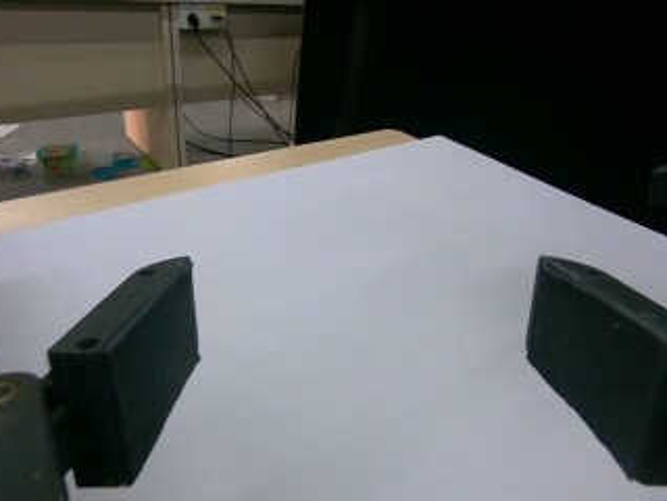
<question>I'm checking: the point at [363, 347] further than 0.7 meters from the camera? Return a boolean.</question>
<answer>False</answer>
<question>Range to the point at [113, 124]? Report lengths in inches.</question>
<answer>88.6 inches.</answer>
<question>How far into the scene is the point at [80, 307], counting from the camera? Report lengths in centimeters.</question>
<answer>32.3 centimeters.</answer>
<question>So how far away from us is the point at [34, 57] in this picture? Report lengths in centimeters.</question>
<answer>135.6 centimeters.</answer>
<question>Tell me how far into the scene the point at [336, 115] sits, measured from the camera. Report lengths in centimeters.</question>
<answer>162.5 centimeters.</answer>
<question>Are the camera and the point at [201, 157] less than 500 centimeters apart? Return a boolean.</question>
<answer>True</answer>
